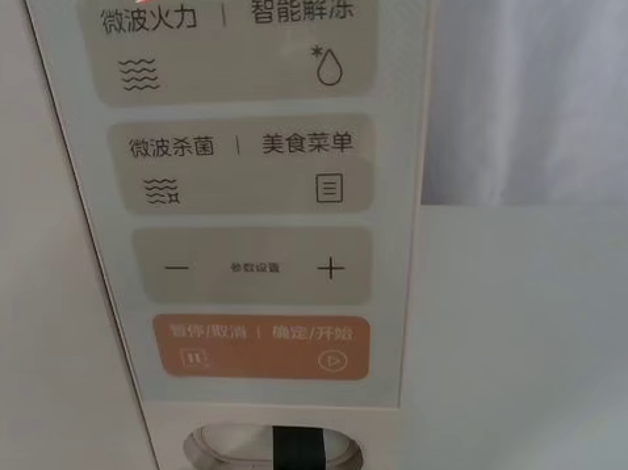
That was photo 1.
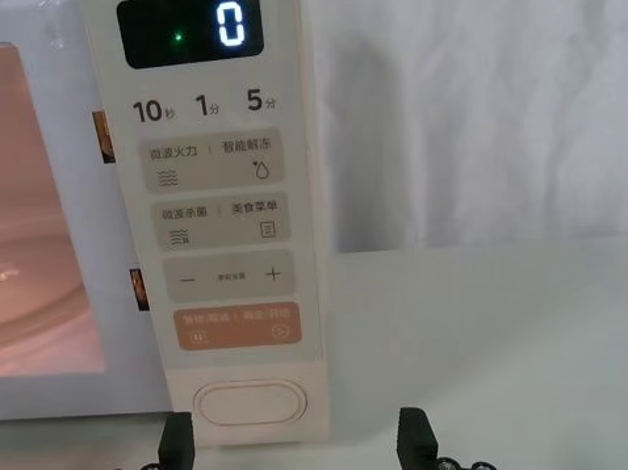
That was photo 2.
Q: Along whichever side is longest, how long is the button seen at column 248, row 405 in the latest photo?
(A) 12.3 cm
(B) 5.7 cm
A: (B)
